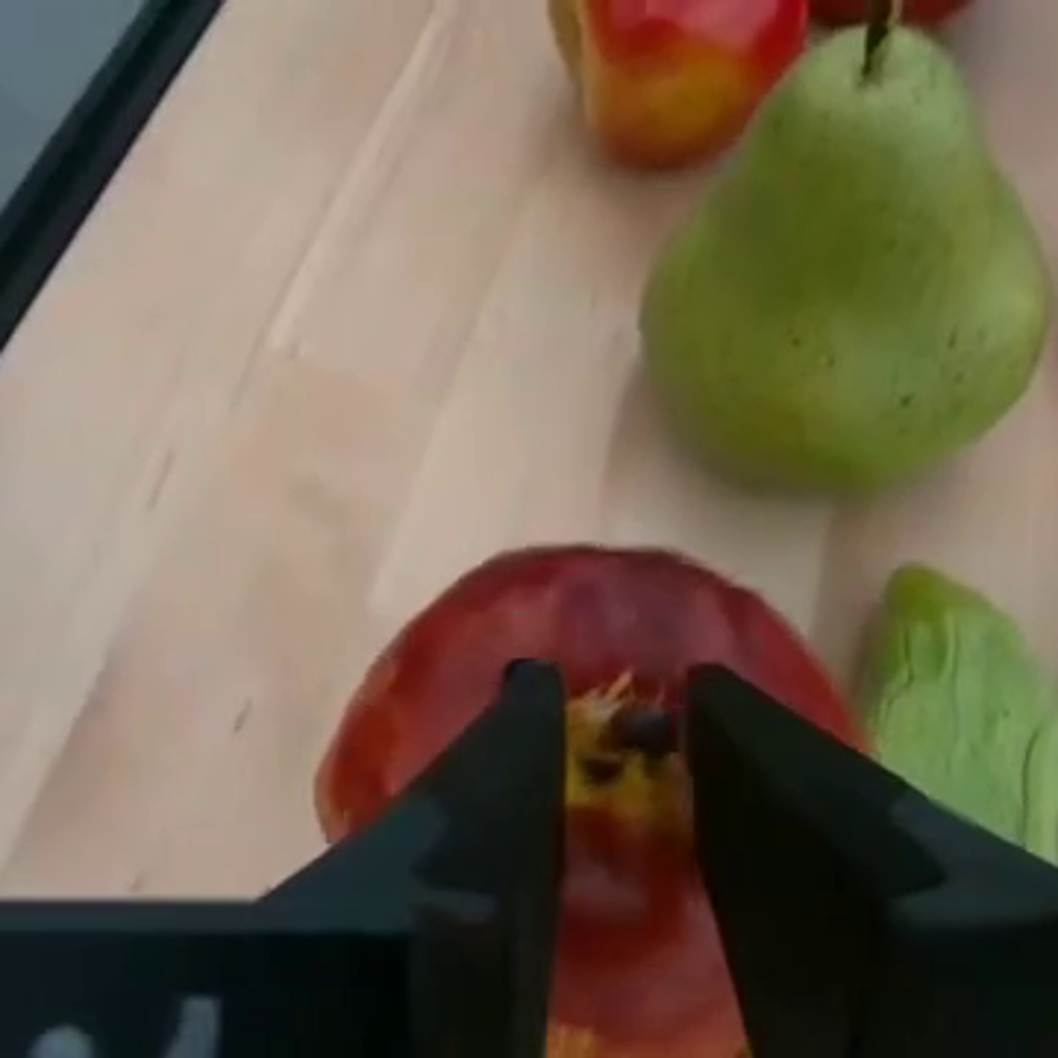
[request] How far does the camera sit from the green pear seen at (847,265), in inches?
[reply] 6.1 in
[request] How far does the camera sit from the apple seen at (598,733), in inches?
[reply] 4.0 in
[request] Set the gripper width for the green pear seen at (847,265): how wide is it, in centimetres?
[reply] 6.8 cm
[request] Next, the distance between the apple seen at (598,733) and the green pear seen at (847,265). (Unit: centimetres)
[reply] 9.4 cm
